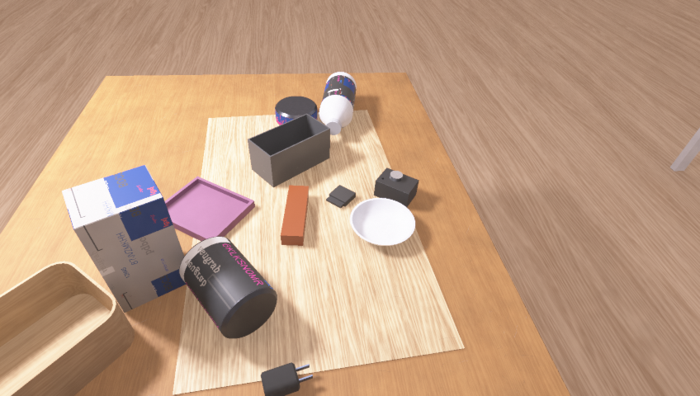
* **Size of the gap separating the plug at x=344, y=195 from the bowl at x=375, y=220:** 2.7 centimeters
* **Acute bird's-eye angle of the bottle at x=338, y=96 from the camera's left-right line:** 86 deg
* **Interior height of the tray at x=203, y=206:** 0.9 centimeters
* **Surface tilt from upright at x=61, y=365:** 0 deg
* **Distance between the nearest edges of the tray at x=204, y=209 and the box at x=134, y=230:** 2.7 centimeters
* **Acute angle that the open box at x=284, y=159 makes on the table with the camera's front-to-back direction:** 43 deg
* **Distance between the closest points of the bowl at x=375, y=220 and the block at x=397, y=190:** 1.5 centimeters
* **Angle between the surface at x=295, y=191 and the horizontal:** 0 deg
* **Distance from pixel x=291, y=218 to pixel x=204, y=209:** 14.4 centimeters
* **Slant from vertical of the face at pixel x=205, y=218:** 90 deg
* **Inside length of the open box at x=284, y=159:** 12.4 centimeters
